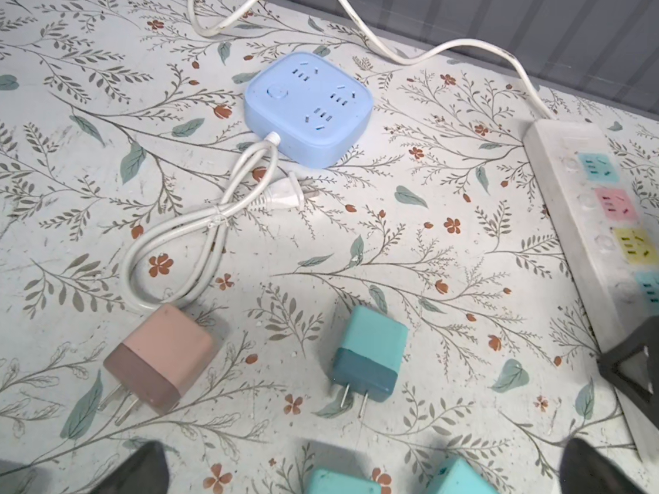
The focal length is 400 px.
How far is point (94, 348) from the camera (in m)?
0.243
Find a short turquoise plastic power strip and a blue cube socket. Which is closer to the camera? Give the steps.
Short turquoise plastic power strip: at (305, 101), depth ≈ 34.8 cm
Blue cube socket: at (368, 355), depth ≈ 25.3 cm
Comparison: 25.3 < 34.8
Closer to the camera: blue cube socket
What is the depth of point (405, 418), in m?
0.264
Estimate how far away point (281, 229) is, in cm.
31.4
